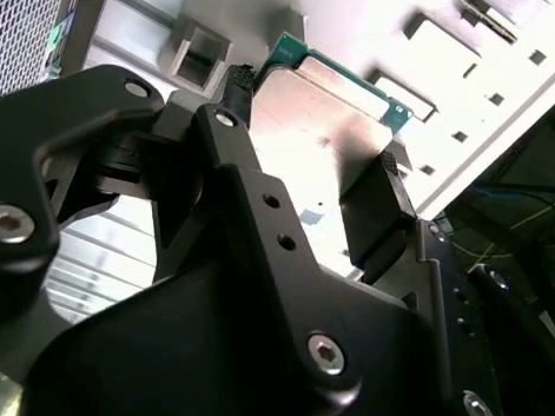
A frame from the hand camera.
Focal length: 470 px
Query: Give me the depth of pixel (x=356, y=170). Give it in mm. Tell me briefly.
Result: Close to 153 mm.
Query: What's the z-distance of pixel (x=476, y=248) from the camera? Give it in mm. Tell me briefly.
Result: I'd estimate 1583 mm.
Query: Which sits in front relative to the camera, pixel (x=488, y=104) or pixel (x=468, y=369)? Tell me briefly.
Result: Pixel (x=468, y=369), by the look of it.
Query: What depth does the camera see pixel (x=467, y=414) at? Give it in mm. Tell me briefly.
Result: The camera is 73 mm from pixel (x=467, y=414).
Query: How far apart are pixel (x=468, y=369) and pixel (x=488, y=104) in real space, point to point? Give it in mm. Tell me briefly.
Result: Around 343 mm, point to point.
